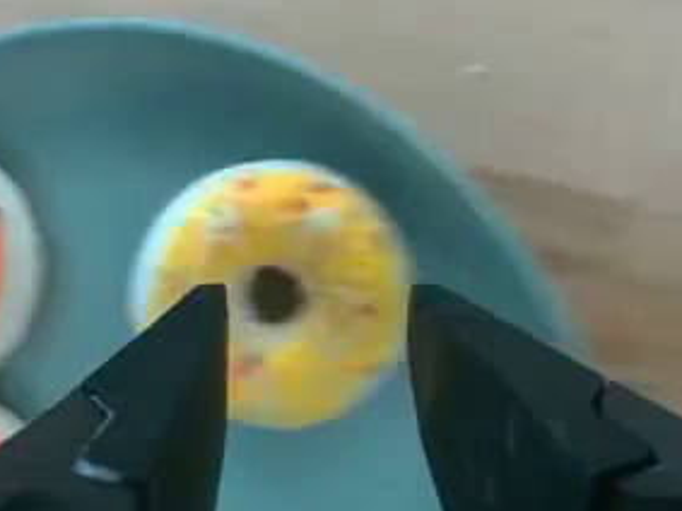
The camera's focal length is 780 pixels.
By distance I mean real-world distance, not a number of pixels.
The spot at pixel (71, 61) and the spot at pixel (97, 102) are 1.0 cm apart.
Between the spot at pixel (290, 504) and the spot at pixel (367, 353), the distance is 4.6 cm.
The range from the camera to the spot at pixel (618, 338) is 15.3 cm.
